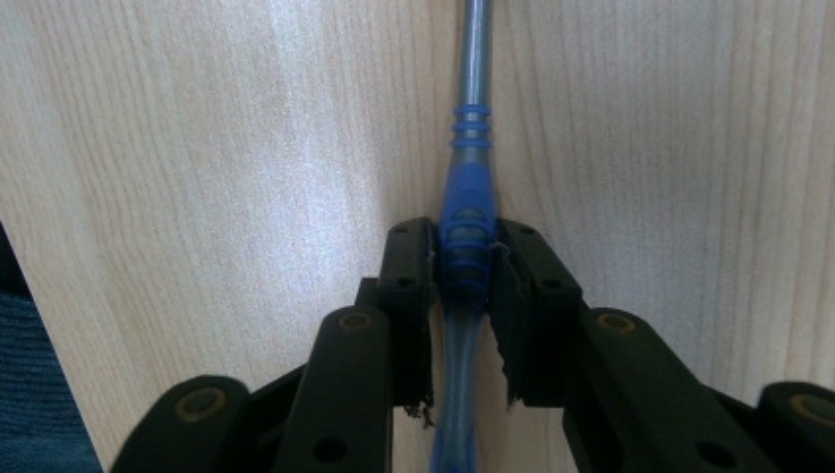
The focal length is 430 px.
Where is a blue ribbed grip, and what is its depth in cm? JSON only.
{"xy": [469, 156], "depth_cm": 9.5}
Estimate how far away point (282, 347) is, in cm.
11.9
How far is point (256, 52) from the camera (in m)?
0.10
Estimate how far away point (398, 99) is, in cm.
9.9
